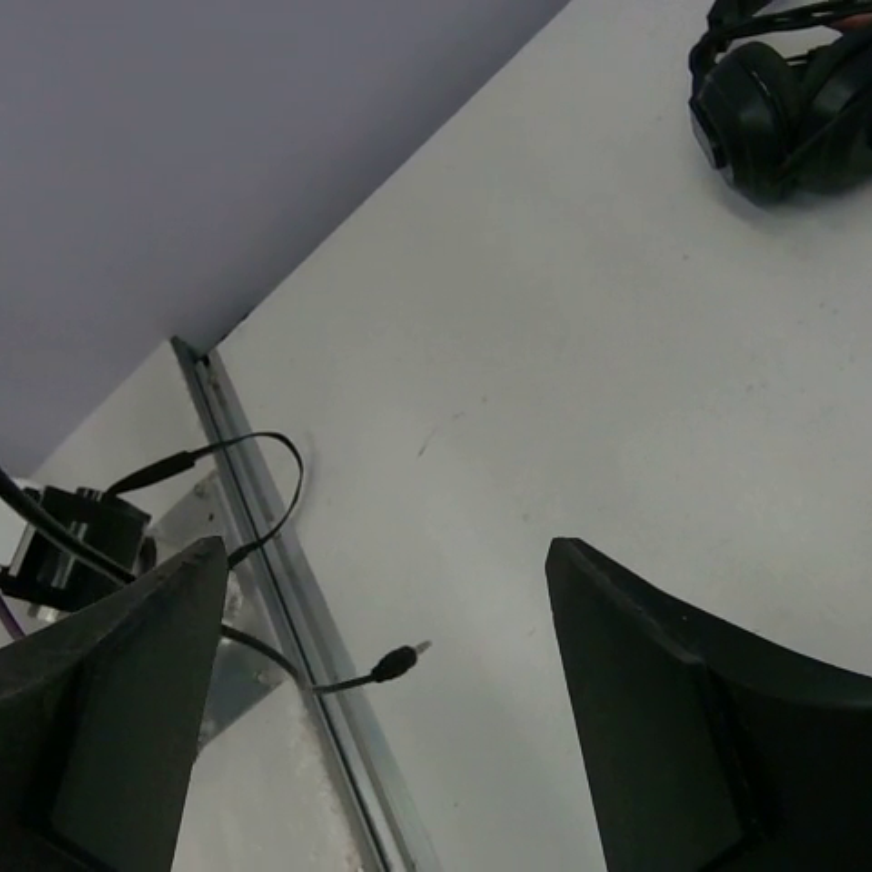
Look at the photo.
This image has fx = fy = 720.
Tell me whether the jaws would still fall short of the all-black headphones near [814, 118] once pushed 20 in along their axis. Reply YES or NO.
NO
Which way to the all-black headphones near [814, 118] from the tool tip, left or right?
right
